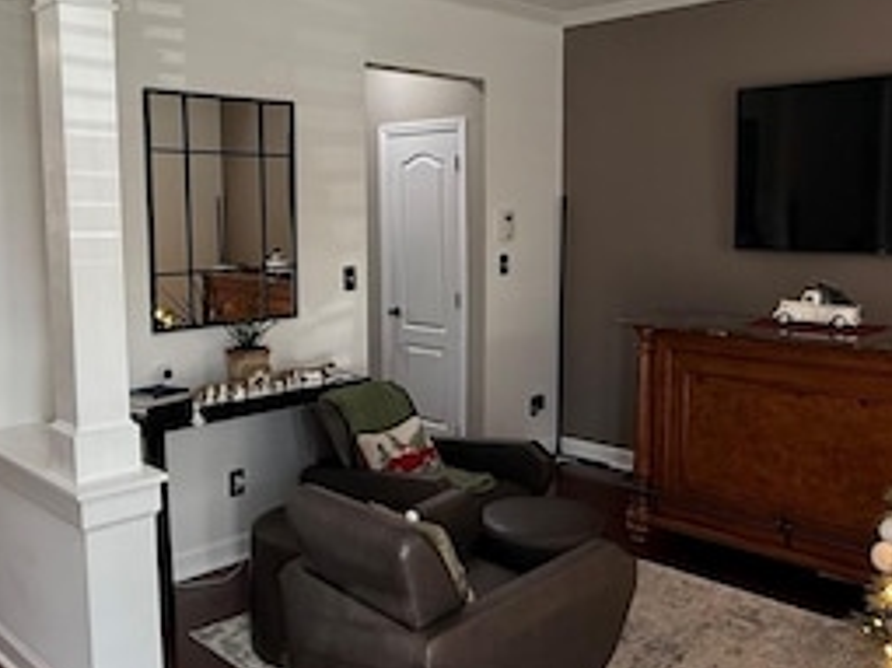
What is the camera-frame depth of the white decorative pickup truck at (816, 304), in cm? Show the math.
Edges: (772, 310), (862, 318)
Real size across the line of sight ~ 39.1 cm
Apparent size = sqrt((862 - 772)**2 + (318 - 310)**2) = 90 px
Focal length ~ 920 px
Distance from the camera = focal length * real size / apparent size = 920 * 39.1 / 90 = 399.7 cm
